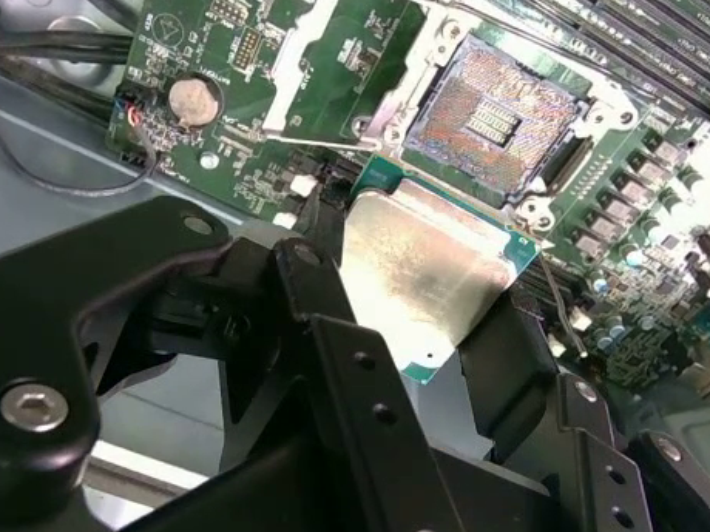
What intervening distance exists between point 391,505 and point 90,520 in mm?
32

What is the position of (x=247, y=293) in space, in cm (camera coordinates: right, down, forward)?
(-1.9, 0.5, 10.8)

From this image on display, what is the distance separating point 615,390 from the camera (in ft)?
1.059

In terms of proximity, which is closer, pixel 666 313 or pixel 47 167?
pixel 47 167

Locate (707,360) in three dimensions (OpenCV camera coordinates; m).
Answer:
(0.178, 0.048, 0.300)

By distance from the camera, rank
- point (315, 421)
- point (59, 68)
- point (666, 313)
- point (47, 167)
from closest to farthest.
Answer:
point (315, 421) < point (47, 167) < point (59, 68) < point (666, 313)

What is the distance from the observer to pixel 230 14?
240mm

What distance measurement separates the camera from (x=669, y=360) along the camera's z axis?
31.1 centimetres

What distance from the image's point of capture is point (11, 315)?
0.239 feet

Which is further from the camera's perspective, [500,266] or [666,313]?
[666,313]

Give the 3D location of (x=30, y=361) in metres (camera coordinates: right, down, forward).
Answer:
(-0.036, 0.011, 0.068)

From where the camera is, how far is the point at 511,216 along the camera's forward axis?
0.913ft

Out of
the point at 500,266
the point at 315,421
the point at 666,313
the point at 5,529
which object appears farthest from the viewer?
the point at 666,313

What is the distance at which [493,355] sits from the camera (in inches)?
5.68

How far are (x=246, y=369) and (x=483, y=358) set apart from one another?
0.210 feet

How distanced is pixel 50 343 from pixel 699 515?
0.102 meters

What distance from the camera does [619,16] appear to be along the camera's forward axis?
0.229 m

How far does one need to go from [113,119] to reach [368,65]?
0.365ft

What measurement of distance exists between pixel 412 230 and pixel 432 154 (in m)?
0.130

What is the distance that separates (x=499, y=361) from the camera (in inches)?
5.57

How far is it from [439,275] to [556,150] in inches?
5.46

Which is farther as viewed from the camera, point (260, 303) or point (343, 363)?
point (260, 303)

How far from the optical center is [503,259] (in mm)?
146
